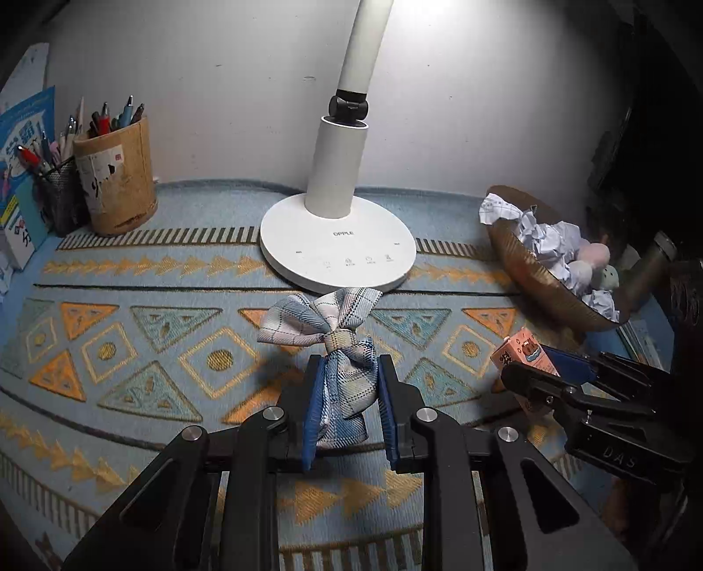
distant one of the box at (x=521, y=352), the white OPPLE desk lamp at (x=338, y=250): The white OPPLE desk lamp
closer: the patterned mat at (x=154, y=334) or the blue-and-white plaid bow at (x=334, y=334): The blue-and-white plaid bow
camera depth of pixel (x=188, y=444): 58 mm
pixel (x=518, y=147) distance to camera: 303 mm
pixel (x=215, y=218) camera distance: 266 mm
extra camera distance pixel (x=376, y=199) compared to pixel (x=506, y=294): 61 mm
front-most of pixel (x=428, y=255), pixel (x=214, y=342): Pixel (x=214, y=342)
